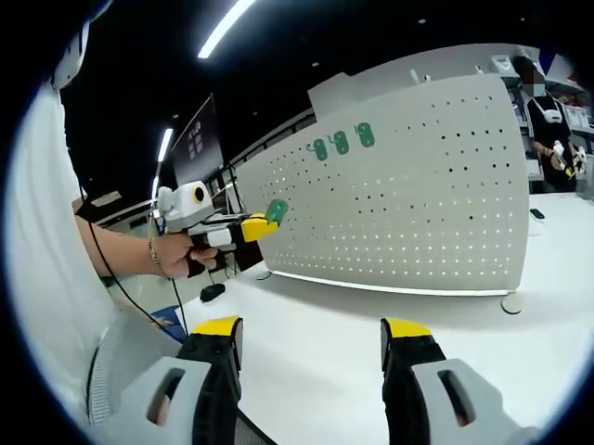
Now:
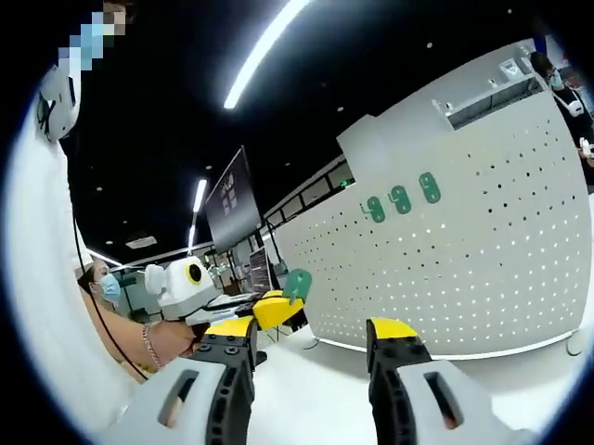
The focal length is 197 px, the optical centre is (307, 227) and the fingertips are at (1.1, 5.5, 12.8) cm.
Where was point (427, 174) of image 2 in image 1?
[365, 123]
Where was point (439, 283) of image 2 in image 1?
[385, 227]
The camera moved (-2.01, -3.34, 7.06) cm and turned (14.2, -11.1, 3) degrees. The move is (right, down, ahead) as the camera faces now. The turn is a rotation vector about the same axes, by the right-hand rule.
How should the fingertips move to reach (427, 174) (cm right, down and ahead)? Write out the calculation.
Same point in image 1: (365, 123)
Lens distortion: too large to triangulate
Estimated depth ≈ 23.9 cm
Right of the camera ≈ 17.3 cm
Down from the camera ≈ -7.7 cm
Offset = (right, down, depth) − fingertips = (17.3, -7.7, 23.9) − (1.1, 5.5, 12.8) = (16.2, -13.2, 11.1) cm
Between the fingers? no
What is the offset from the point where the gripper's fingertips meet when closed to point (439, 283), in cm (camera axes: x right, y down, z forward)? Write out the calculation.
Same point in image 1: (385, 227)
Lens distortion: too large to triangulate
Estimated depth ≈ 25.1 cm
Right of the camera ≈ 20.7 cm
Down from the camera ≈ 8.7 cm
Offset = (right, down, depth) − fingertips = (20.7, 8.7, 25.1) − (1.1, 5.5, 12.8) = (19.6, 3.2, 12.3) cm
Between the fingers? no
